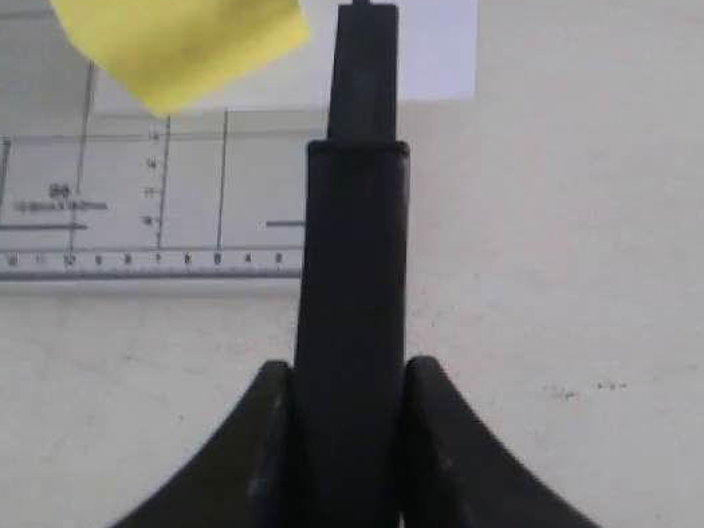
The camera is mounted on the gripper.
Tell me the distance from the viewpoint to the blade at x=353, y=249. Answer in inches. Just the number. 4.1
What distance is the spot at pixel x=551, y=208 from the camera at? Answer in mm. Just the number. 242
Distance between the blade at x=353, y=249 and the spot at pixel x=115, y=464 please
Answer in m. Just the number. 0.180
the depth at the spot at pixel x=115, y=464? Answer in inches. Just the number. 9.6
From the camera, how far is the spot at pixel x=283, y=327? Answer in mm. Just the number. 246
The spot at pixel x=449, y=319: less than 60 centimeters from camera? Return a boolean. true
